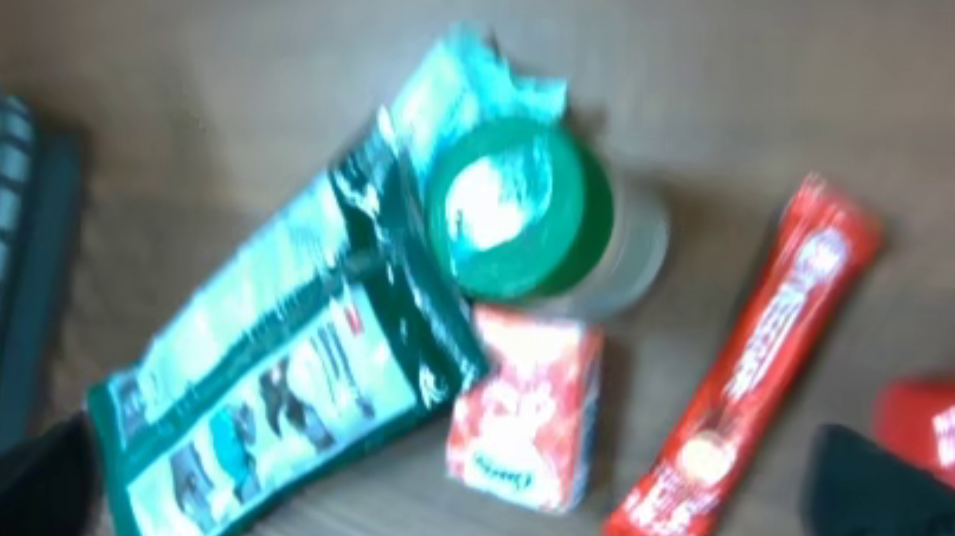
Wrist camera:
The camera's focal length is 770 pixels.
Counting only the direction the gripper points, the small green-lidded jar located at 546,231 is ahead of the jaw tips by 15.0 centimetres.
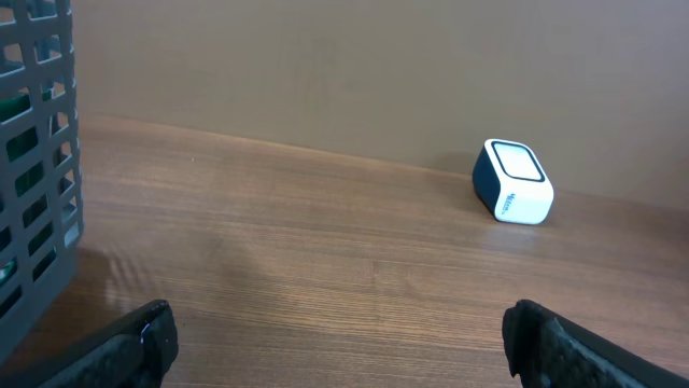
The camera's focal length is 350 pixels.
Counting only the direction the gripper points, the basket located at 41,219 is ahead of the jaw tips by 12.4 centimetres.
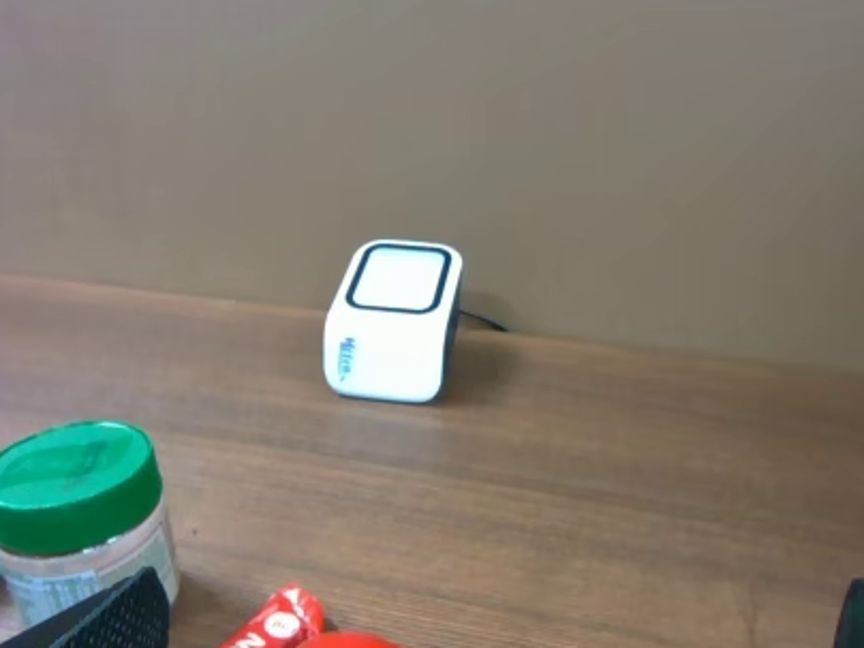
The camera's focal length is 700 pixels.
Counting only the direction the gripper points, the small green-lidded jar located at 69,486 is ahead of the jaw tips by 15.6 centimetres.
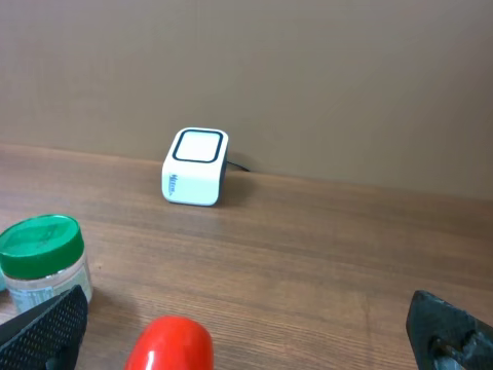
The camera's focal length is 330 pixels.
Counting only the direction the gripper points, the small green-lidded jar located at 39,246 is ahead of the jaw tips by 15.6 centimetres.
